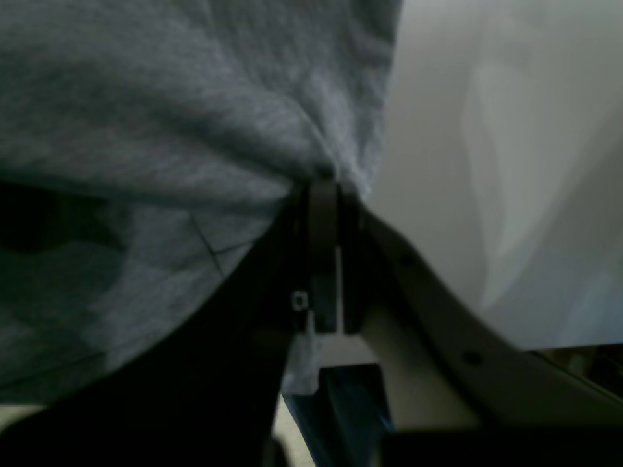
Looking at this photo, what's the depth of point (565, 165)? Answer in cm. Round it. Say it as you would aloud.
Twenty-seven centimetres.

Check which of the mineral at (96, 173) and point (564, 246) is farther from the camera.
No mineral visible.

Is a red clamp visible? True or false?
False.

